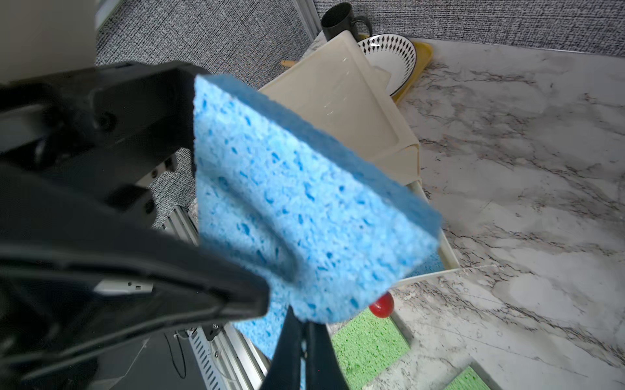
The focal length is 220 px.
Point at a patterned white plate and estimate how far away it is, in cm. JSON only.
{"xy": [389, 50], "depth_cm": 52.3}
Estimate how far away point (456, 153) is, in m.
0.39
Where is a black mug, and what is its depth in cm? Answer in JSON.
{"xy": [339, 20], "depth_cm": 57.2}
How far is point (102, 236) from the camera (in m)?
0.06
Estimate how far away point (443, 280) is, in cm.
32.9
